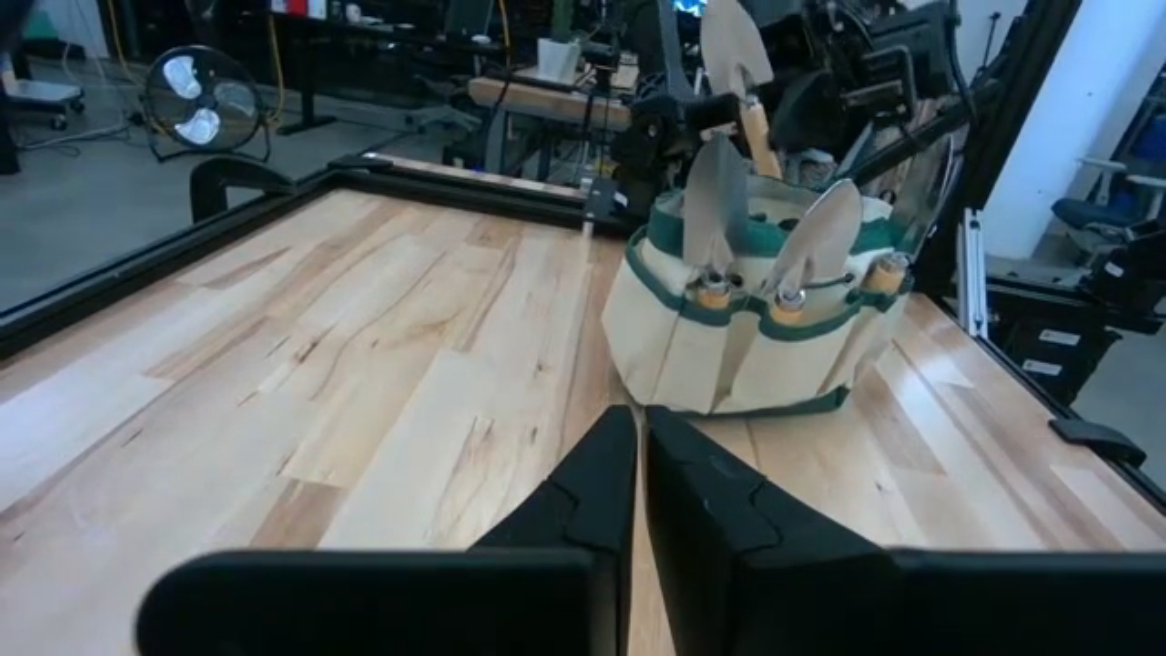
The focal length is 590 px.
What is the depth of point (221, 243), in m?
0.551
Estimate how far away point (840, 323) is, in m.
0.368
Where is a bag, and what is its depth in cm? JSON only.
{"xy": [718, 354], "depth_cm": 36.5}
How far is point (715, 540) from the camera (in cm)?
6.3
